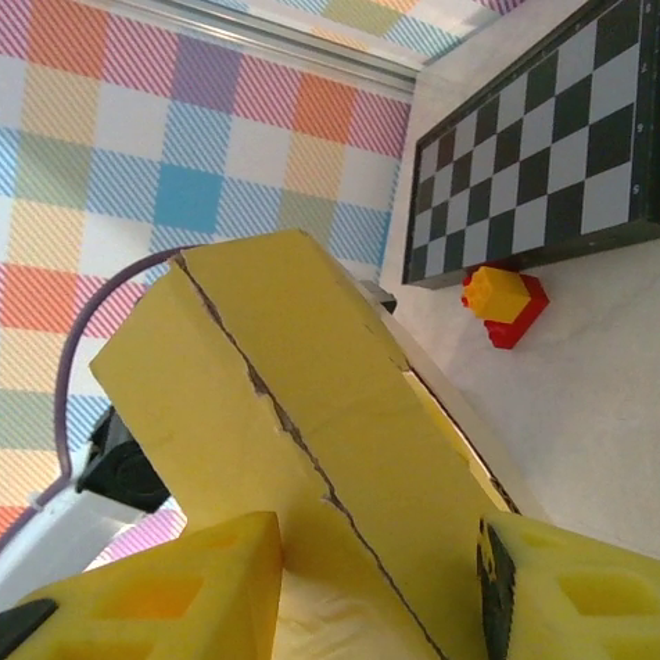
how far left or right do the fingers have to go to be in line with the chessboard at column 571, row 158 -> 0.144 meters to the right.
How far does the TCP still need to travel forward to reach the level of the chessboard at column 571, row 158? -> 0.344 meters.
